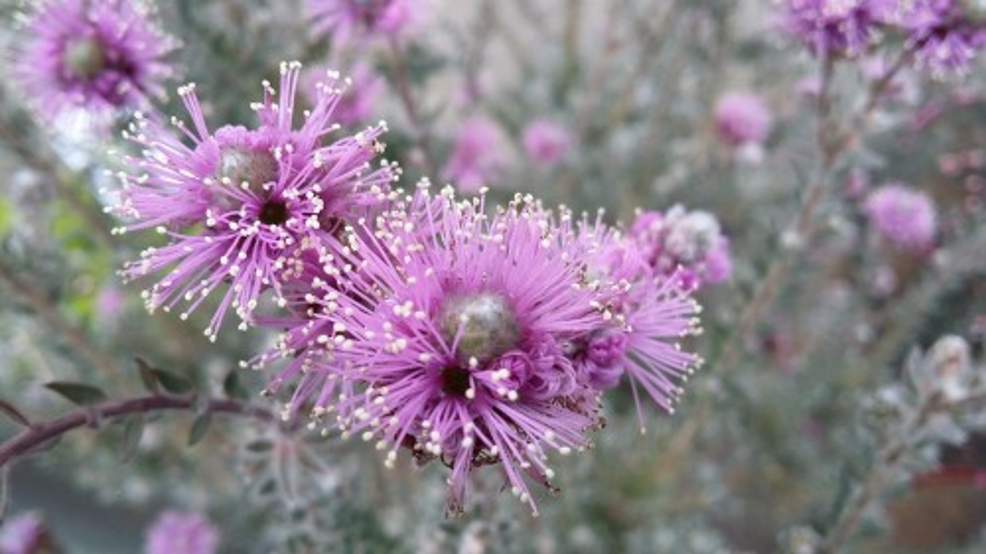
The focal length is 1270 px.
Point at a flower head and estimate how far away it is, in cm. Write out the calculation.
Pixel: (456, 338)
Edges: (322, 255), (594, 416)
Apparent size = sqrt((594 - 322)**2 + (416 - 255)**2) = 316 px
Actual size ~ 2.9 cm
Distance from the camera = focal length * actual size / apparent size = 1270 * 2.9 / 316 = 11.7 cm
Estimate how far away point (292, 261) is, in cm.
11.8
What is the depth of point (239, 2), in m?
0.189
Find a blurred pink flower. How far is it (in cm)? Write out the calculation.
Pixel: (474, 154)
Edges: (462, 190), (488, 119)
Apparent size = sqrt((488 - 462)**2 + (190 - 119)**2) = 76 px
Actual size ~ 1.3 cm
Distance from the camera = focal length * actual size / apparent size = 1270 * 1.3 / 76 = 21.7 cm
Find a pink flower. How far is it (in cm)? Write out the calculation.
Pixel: (352, 93)
Edges: (302, 87), (379, 95)
Apparent size = sqrt((379 - 302)**2 + (95 - 87)**2) = 77 px
Actual size ~ 1.1 cm
Distance from the camera = focal length * actual size / apparent size = 1270 * 1.1 / 77 = 18.1 cm
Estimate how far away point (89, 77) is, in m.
0.149
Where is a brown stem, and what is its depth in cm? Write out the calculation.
Pixel: (411, 109)
Edges: (391, 40), (432, 176)
Apparent size = sqrt((432 - 391)**2 + (176 - 40)**2) = 142 px
Actual size ~ 2.0 cm
Distance from the camera = focal length * actual size / apparent size = 1270 * 2.0 / 142 = 17.9 cm
